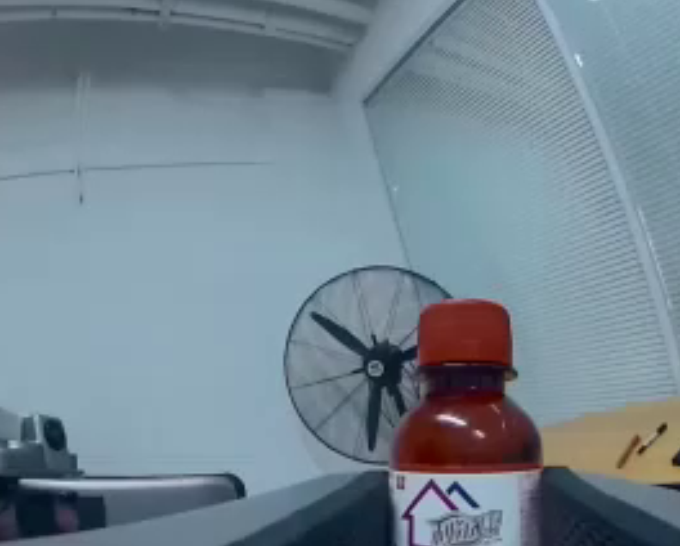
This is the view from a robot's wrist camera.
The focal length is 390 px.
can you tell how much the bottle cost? No, the photo doesn't show what it cost.
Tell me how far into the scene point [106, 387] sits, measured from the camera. 149 centimeters.
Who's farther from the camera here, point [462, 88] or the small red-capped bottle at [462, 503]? Point [462, 88].
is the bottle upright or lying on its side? Upright
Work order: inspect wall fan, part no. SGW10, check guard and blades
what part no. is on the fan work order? SGW10
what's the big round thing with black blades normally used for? It's a fan, used to move air around and cool a space.
